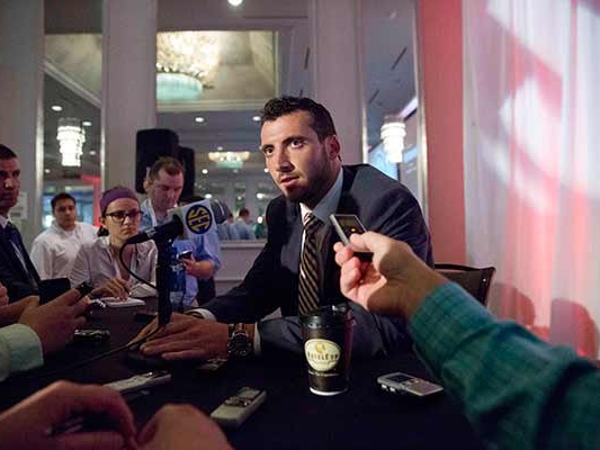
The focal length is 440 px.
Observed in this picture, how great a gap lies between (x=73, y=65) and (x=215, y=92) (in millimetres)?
1261

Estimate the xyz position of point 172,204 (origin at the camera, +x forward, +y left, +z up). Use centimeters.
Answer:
(306, 89, 15)

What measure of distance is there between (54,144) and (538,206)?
397 centimetres

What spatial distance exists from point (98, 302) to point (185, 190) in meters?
1.67

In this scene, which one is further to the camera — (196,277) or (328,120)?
(196,277)

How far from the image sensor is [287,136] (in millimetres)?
1672

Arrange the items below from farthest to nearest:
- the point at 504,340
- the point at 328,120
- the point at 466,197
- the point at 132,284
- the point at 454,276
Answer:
the point at 466,197, the point at 132,284, the point at 454,276, the point at 328,120, the point at 504,340

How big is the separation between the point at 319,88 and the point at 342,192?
225 cm

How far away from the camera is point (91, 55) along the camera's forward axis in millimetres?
3743

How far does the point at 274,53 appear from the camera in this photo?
3.95m

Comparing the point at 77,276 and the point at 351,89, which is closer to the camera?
the point at 77,276

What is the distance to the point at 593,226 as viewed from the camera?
216 cm

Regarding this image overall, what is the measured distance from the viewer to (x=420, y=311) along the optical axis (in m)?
0.62

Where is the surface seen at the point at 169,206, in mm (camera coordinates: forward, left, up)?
(3046, 914, 130)

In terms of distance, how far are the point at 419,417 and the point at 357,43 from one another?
139 inches

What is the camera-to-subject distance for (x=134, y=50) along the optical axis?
3.67 metres

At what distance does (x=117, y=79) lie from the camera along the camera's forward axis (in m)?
3.63

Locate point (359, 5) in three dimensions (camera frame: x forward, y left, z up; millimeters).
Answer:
(3709, -505, 1865)

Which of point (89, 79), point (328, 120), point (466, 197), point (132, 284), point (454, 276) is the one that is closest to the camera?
point (328, 120)

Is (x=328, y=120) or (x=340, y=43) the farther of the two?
(x=340, y=43)

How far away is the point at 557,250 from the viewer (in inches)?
90.3

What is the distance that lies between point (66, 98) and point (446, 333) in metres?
4.30

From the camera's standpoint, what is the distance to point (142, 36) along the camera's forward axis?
12.1 feet
